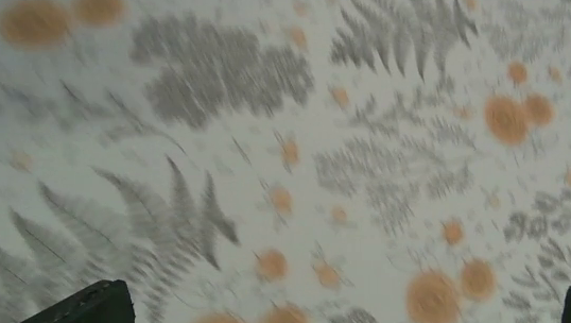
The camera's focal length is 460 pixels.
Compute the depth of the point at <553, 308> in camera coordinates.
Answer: Looks like 332 millimeters.
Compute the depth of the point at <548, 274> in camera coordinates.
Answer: Looks like 340 millimeters.
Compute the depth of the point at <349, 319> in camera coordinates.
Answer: Looks like 299 millimeters.
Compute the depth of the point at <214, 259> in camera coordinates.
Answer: Looks like 293 millimeters.
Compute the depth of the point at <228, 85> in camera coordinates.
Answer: Looks like 333 millimeters.
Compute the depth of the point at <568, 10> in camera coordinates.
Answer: Looks like 444 millimeters.
